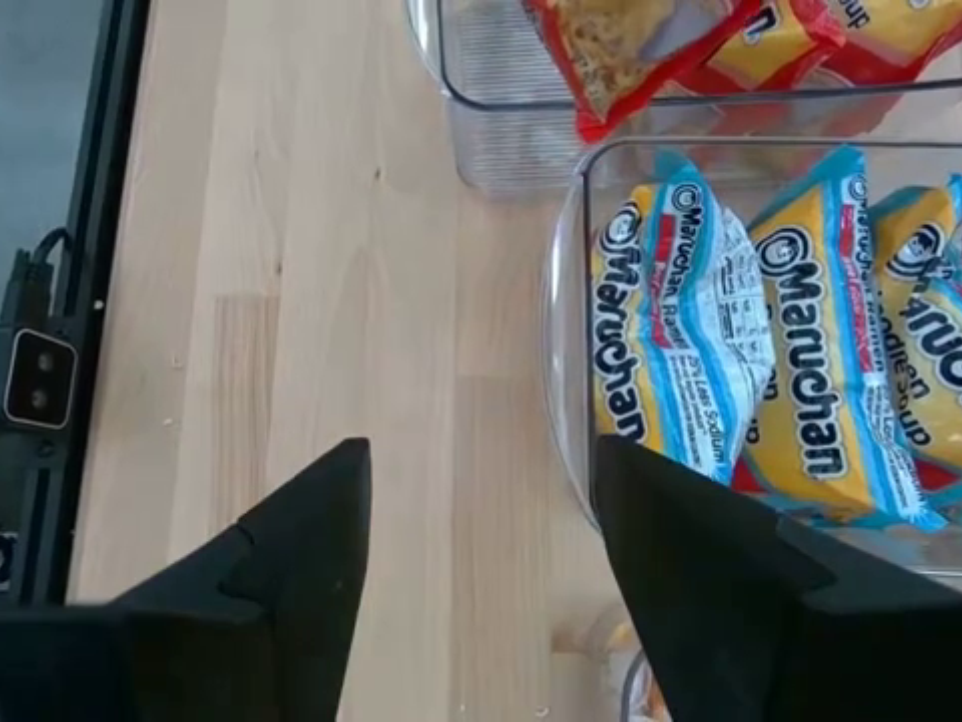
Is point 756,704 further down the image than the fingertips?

yes

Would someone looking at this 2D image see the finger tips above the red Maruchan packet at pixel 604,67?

no

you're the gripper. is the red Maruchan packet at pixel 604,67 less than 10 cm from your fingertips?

no

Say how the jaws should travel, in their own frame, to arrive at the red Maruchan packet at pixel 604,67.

5.9 cm to the right, then 7.4 cm up, then 17.4 cm forward

